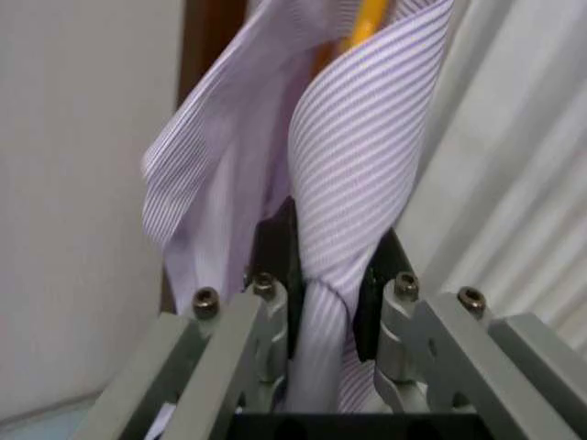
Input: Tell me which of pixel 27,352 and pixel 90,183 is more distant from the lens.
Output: pixel 27,352
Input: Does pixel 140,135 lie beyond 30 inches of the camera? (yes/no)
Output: No
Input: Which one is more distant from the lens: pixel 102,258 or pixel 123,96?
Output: pixel 102,258
